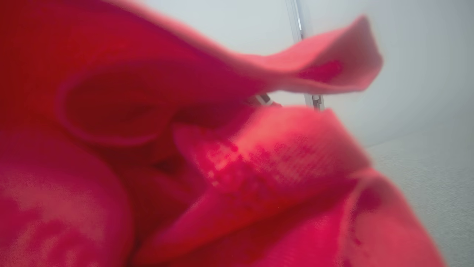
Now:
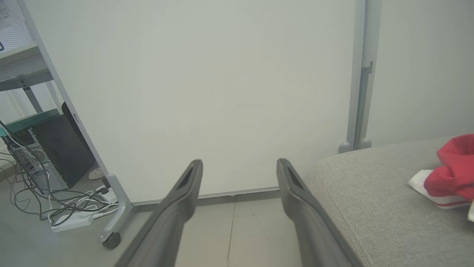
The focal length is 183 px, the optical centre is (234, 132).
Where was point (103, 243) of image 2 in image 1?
out of view
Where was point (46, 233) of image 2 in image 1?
out of view
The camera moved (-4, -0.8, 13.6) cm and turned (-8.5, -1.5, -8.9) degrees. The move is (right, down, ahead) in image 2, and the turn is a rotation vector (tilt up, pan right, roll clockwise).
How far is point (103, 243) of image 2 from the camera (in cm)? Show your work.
Same point in image 1: out of view, so can't triangulate
Depth ≈ 67.7 cm
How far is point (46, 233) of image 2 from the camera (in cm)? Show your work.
Same point in image 1: out of view, so can't triangulate
Depth ≈ 85.7 cm
